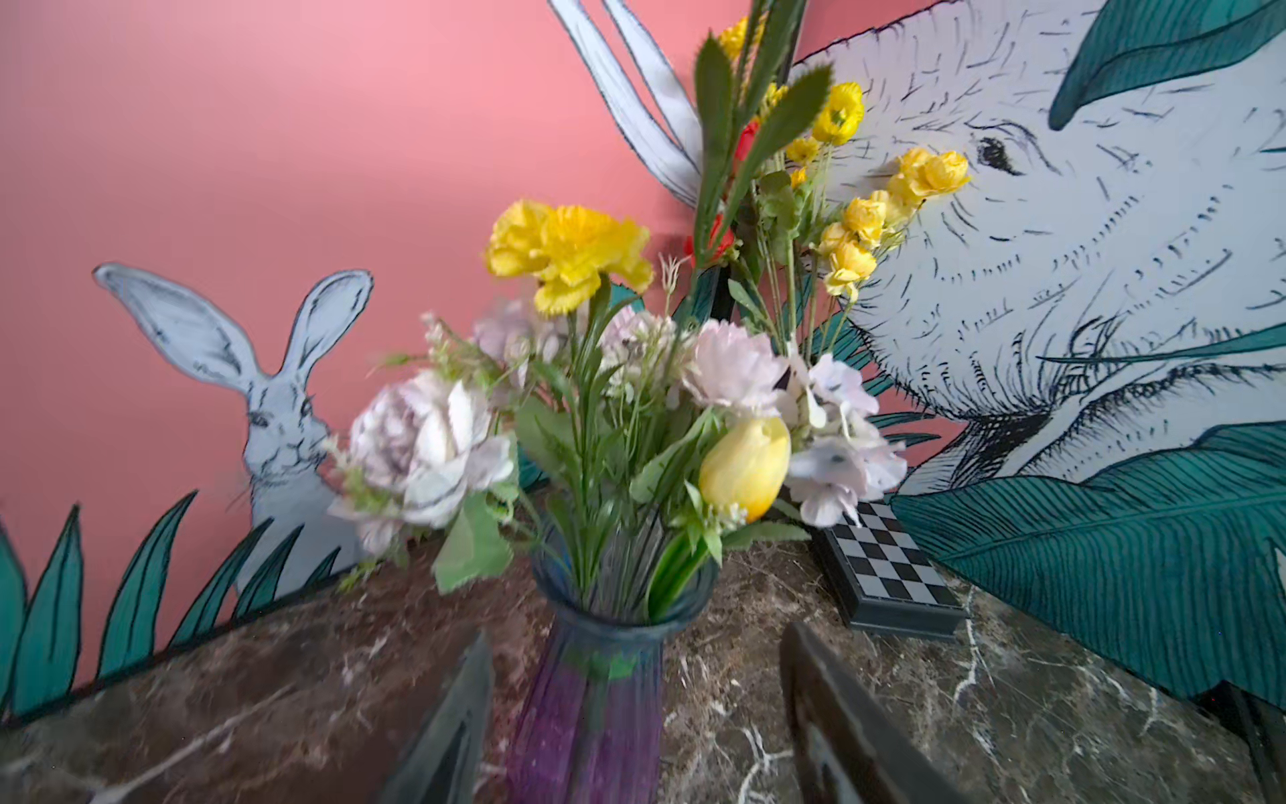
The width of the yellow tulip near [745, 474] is 3.2 centimeters.
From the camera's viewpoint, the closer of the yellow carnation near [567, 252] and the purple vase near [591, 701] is the yellow carnation.
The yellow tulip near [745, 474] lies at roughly 18.1 centimeters from the camera.
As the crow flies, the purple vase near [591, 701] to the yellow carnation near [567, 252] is 22.3 centimeters.
